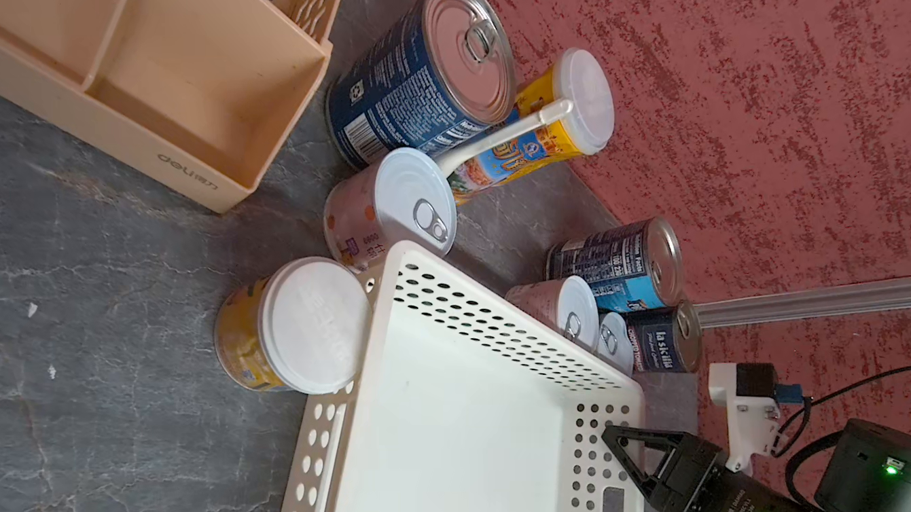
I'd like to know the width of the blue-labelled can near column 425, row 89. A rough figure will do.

85 mm.

